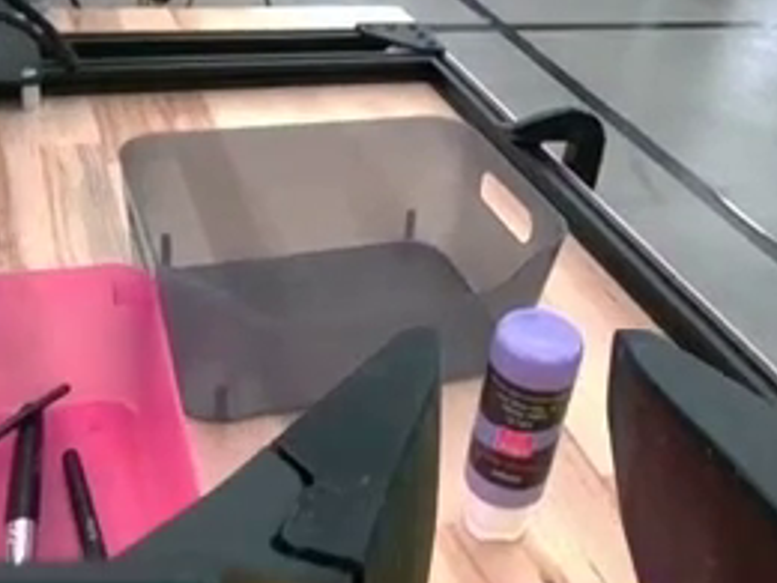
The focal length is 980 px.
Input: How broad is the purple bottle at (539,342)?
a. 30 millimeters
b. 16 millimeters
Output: a
